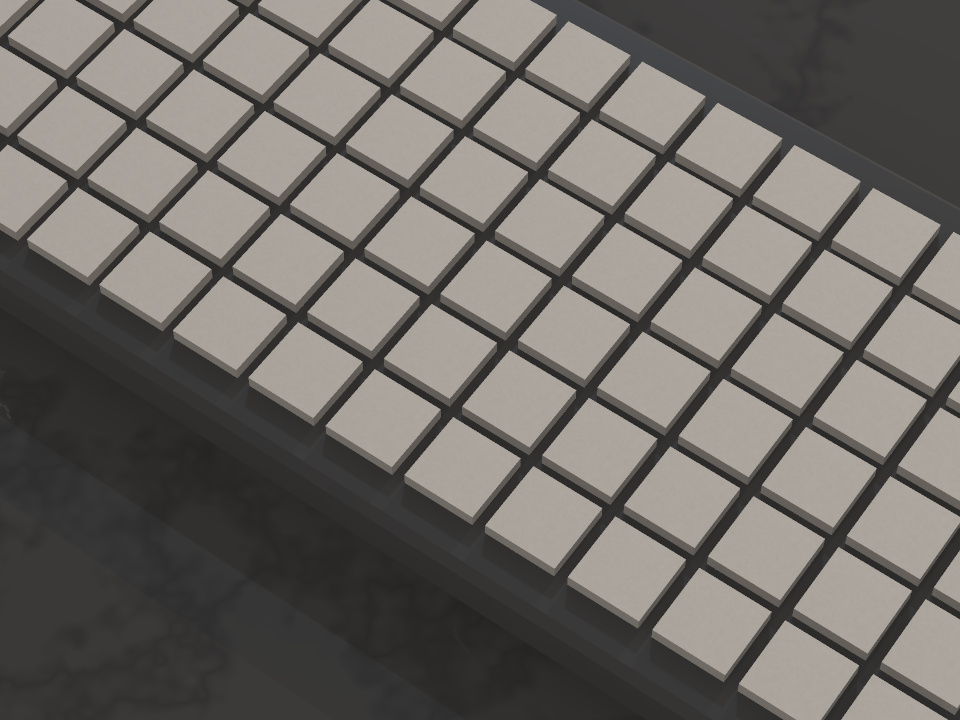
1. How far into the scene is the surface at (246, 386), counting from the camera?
Approximately 0.53 m
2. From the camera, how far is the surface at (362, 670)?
Approximately 0.51 m
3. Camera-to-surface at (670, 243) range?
Approximately 0.55 m
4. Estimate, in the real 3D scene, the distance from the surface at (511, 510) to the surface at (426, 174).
Approximately 0.08 m
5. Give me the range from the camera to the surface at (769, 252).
Approximately 0.55 m
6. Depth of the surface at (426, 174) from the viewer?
Approximately 0.56 m
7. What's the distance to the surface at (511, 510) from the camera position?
Approximately 0.51 m
